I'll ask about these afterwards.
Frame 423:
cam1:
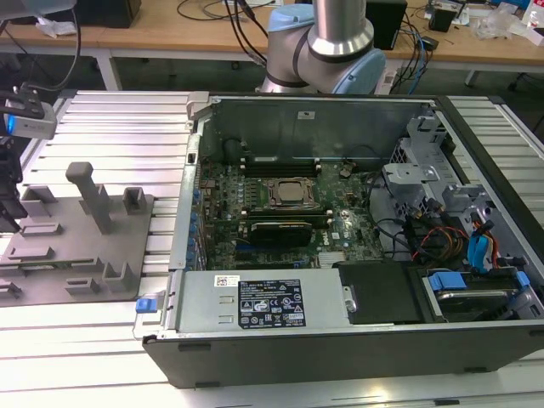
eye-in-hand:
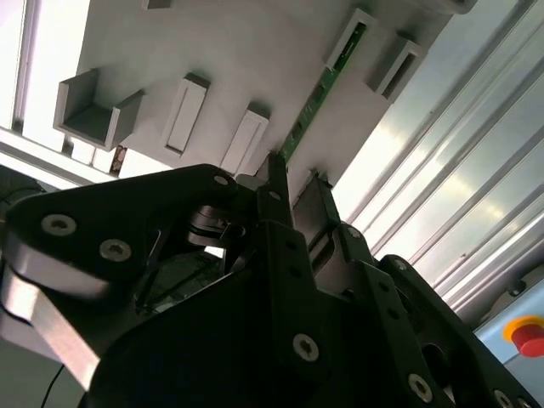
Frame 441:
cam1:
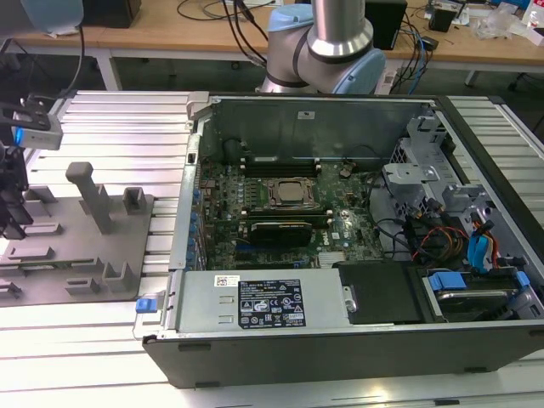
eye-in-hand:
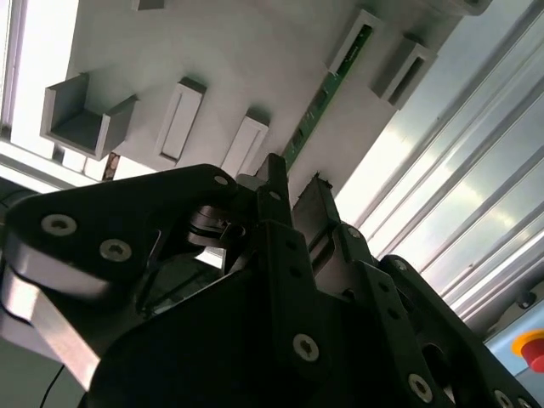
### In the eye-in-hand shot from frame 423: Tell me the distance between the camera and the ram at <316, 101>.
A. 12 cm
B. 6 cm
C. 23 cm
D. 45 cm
C.

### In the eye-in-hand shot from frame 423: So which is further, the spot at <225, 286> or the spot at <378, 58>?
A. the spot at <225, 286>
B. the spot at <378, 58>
B.

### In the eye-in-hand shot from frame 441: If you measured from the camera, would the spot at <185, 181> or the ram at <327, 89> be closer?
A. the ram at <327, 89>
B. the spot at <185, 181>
B.

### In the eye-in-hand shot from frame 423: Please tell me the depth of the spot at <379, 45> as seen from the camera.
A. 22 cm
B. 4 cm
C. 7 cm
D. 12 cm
A.

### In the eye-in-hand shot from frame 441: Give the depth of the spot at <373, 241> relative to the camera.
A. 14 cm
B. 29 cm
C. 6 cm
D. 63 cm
B.

